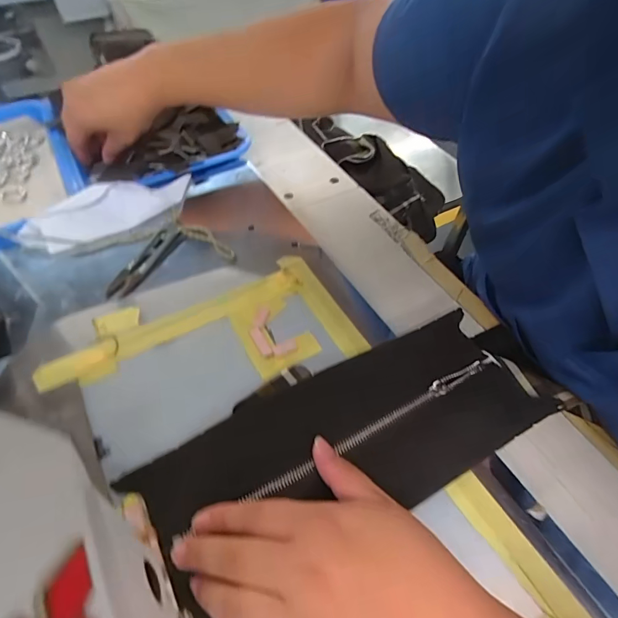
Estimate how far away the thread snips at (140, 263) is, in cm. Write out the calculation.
Edges: (107, 299), (178, 228)
Physical span ~ 10.3 cm
Span in pixels = sqrt((178 - 107)**2 + (299 - 228)**2) = 100 px
Focal length ~ 400 px
Depth = focal length * physical span / span in pixels = 400 * 10.3 / 100 = 41.2 cm
